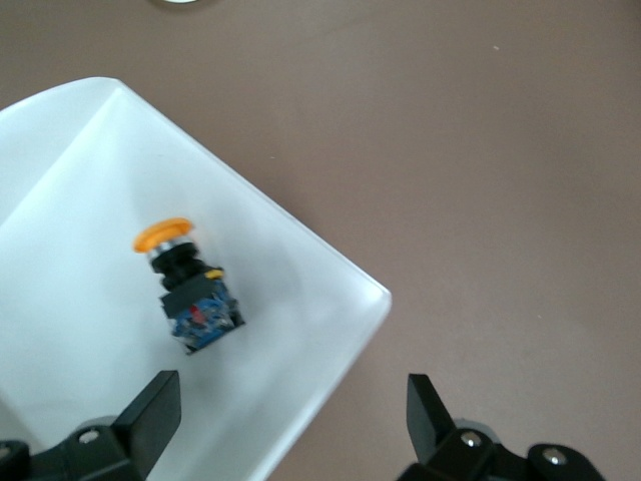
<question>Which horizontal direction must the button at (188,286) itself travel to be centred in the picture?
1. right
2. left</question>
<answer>1. right</answer>
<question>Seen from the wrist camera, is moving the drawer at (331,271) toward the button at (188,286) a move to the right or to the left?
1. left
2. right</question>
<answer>1. left</answer>
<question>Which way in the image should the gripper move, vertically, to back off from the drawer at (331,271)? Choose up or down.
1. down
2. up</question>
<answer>1. down</answer>
